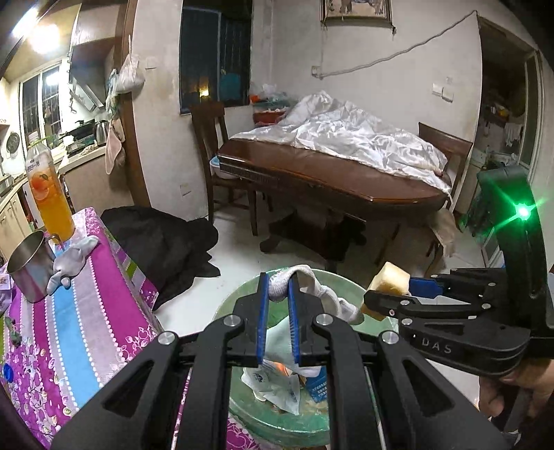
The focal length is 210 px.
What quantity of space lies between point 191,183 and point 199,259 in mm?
635

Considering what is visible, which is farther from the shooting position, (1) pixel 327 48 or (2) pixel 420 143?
(1) pixel 327 48

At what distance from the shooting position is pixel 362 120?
4.035ft

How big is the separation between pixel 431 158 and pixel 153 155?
165.6 cm

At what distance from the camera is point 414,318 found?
96mm

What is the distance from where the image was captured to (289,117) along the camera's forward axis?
1467mm

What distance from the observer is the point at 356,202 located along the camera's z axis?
53.3 cm

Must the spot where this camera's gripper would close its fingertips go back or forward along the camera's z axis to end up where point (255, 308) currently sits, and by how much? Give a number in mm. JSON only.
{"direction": "back", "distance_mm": 44}

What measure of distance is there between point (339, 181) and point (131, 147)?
1.257 m

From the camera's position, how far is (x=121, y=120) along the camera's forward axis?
3.093ft

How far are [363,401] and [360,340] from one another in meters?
0.033

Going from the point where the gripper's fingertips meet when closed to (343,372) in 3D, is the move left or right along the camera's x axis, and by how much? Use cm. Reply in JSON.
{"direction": "right", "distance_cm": 2.0}

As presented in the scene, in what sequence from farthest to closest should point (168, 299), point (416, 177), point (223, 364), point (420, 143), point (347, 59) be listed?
point (347, 59) > point (168, 299) > point (420, 143) > point (416, 177) > point (223, 364)

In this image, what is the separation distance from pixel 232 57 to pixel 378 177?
174.5 cm

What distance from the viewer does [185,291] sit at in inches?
45.17

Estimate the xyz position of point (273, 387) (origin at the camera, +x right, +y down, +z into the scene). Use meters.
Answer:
(-0.008, 0.232, 0.244)

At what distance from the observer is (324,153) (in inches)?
31.33

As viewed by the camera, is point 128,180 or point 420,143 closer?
point 420,143

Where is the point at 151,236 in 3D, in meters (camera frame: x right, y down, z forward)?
(-0.800, 0.052, 1.153)

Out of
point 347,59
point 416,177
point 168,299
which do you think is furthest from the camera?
point 347,59

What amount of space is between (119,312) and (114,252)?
20.7 cm

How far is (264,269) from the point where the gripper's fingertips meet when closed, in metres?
1.203

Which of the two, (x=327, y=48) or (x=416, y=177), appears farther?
(x=327, y=48)

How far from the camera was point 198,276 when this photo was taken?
124.0cm

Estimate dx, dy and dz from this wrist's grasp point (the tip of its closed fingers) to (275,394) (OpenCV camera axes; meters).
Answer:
(-0.005, 0.212, 0.113)

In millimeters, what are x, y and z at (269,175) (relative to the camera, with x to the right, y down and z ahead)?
(-30, -172, 679)

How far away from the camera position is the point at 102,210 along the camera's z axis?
118.7 cm
